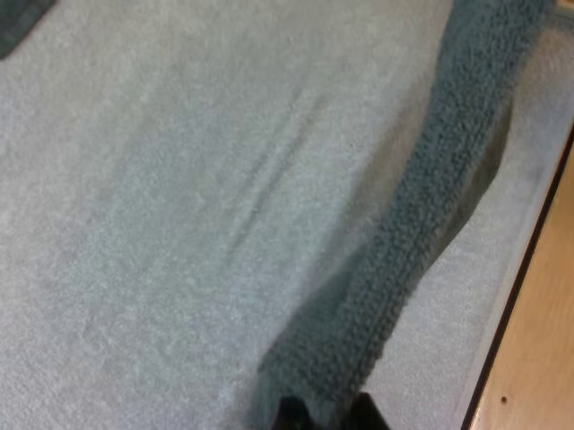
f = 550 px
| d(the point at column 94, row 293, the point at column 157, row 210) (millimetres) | 81 |
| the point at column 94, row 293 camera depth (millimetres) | 429 |
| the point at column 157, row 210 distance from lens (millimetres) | 449 |
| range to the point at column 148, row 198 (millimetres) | 453 |
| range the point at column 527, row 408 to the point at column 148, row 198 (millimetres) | 329 |
